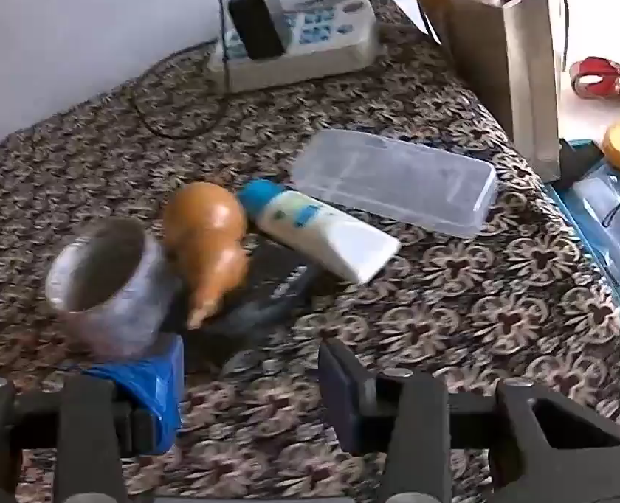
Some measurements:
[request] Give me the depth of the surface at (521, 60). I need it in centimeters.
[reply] 40.7 cm
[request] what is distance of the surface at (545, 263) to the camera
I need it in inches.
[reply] 13.2 in
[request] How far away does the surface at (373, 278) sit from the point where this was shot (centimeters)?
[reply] 37.3 cm
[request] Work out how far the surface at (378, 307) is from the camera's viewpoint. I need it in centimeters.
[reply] 35.9 cm
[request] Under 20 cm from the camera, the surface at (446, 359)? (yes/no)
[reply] No
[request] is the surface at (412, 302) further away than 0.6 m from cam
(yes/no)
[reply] No
